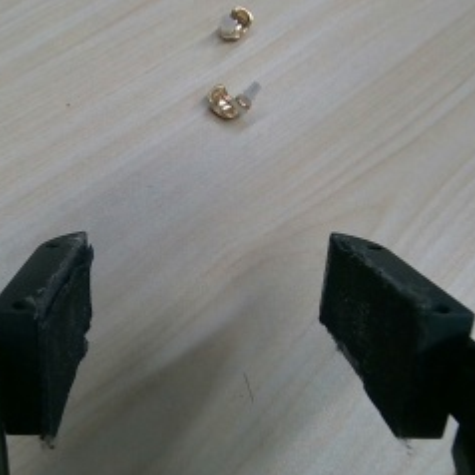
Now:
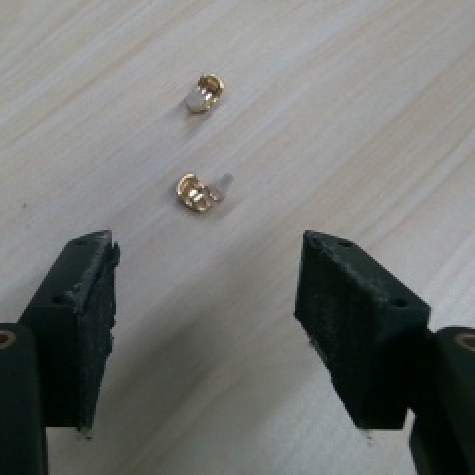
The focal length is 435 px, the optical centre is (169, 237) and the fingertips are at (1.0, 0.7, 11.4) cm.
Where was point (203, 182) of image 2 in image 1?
[232, 95]
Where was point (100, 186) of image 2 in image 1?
[138, 93]
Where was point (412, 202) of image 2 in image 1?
[419, 128]
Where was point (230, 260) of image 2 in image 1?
[254, 162]
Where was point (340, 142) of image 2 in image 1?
[356, 75]
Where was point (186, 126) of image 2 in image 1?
[217, 53]
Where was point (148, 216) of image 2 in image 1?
[181, 122]
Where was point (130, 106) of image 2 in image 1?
[168, 33]
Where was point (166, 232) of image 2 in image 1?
[197, 135]
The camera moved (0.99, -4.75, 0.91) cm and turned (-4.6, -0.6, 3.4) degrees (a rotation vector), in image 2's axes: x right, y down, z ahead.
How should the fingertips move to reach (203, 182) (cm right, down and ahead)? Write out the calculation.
Match in image 1: (232, 95)
Lens distortion: small
Without the rotation = (232, 95) rotated by (4.6, 0.6, -3.4) degrees = (229, 51)
Shift in y = 51 - 182 = -131 px
Pixels from centre = 51 - 237 = -186 px
Depth = (focal length * move down - pixels from centre * move ahead) / shift = (435 * (-4.75) - (-186) * 0.91) / (-131) = (-2066.25 - (-169.26)) / (-131) = -1896.99 / (-131) = 14.5 cm
Right of the camera = (x - centre x) * depth / focal length = (203 - 169) * 14.5 / 435 = 1.1 cm
Down from the camera = (y - centre y) * depth / focal length = (182 - 237) * 14.5 / 435 = -1.8 cm
Offset = (right, down, depth) - fingertips = (1.1, -1.8, 14.5) - (1.0, 0.7, 11.4) = (0.1, -2.5, 3.1) cm
If I closed now, would that point be between the fingertips? no
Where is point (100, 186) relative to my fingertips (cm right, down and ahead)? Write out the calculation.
Match in image 1: (138, 93)
Lens distortion: small
Without the rotation = (138, 93) rotated by (4.6, 0.6, -3.4) degrees = (132, 55)
Shift in y = 55 - 186 = -131 px
Pixels from centre = 55 - 237 = -182 px
Depth = (focal length * move down - pixels from centre * move ahead) / shift = (435 * (-4.75) - (-182) * 0.91) / (-131) = (-2066.25 - (-165.62)) / (-131) = -1900.63 / (-131) = 14.5 cm
Right of the camera = (x - centre x) * depth / focal length = (100 - 169) * 14.5 / 435 = -2.3 cm
Down from the camera = (y - centre y) * depth / focal length = (186 - 237) * 14.5 / 435 = -1.7 cm
Offset = (right, down, depth) - fingertips = (-2.3, -1.7, 14.5) - (1.0, 0.7, 11.4) = (-3.3, -2.4, 3.1) cm
If I closed now, would that point be between the fingertips? no
